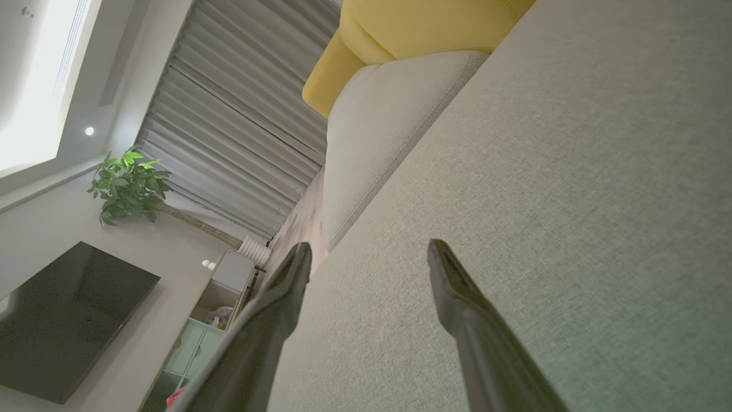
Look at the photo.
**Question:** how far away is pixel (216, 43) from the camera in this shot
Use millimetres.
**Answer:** It's about 3259 millimetres away.

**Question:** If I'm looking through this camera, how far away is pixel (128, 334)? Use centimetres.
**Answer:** 215.7 centimetres.

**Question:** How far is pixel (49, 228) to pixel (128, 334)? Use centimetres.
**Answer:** It comes to 123.4 centimetres.

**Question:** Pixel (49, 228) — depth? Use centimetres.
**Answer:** Pixel (49, 228) sits about 239.6 centimetres away.

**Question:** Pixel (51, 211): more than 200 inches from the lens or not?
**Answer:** no

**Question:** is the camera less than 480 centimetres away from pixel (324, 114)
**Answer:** yes

